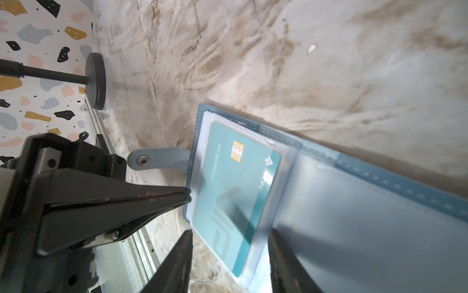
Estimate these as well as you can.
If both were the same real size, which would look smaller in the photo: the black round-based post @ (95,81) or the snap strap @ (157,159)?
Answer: the black round-based post
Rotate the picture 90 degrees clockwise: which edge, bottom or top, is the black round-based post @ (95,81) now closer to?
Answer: top
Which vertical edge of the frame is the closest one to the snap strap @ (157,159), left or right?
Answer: left
